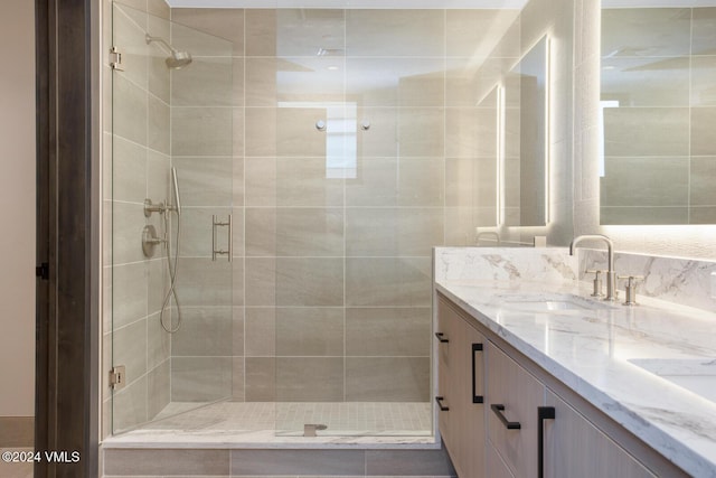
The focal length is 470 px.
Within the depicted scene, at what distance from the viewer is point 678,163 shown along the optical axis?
1.55 meters

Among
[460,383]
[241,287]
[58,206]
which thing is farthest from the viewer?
[241,287]

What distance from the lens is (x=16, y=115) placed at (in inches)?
80.7

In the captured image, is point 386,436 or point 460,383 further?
point 386,436

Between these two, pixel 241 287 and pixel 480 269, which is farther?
pixel 241 287

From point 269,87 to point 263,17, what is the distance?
0.44 m

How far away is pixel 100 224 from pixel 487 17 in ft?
6.78

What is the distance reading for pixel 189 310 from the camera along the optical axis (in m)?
2.60

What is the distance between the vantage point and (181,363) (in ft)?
8.41

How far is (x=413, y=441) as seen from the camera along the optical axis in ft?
6.92

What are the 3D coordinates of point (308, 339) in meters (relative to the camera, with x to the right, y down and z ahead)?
(-0.24, 0.48, 2.25)

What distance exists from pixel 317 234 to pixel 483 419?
118 centimetres

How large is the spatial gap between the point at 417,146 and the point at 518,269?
731 mm

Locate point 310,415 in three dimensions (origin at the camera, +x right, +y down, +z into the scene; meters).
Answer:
(-0.22, 0.82, 2.18)

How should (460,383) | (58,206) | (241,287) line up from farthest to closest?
(241,287)
(58,206)
(460,383)

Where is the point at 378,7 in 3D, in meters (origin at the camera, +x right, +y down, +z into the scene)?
(0.10, -1.09, 2.22)

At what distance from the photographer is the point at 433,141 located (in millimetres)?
2229

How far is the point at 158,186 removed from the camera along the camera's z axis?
2.49m

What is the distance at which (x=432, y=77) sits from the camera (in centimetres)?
222

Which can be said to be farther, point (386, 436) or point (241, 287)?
point (241, 287)

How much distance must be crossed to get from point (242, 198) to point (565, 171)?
1822mm

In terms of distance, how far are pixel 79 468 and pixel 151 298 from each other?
81cm

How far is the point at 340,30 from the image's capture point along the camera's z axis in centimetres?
217
